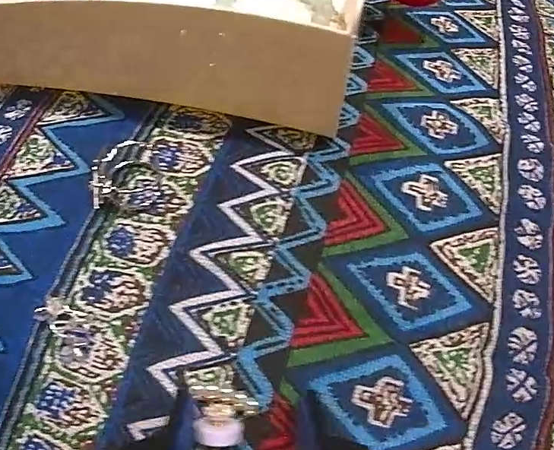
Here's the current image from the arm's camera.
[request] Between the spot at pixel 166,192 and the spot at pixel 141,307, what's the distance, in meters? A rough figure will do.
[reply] 0.04 m
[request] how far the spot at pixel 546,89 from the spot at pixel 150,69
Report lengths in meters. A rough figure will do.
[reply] 0.18 m
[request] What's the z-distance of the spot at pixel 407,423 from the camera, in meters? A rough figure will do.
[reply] 0.12 m
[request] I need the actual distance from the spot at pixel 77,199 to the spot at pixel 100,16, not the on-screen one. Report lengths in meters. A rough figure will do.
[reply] 0.06 m
